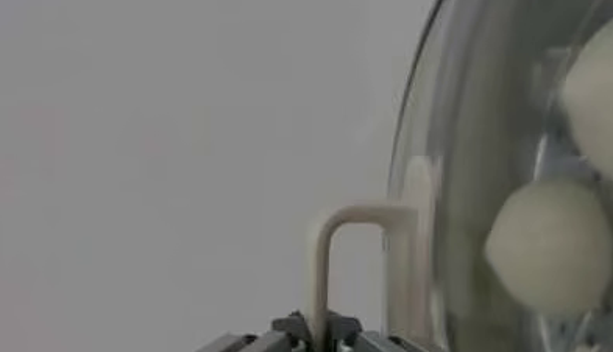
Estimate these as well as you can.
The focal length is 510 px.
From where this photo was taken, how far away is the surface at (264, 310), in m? approx. 0.509 meters
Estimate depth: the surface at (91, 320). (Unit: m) approx. 0.501 meters
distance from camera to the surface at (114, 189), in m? approx. 0.512 meters
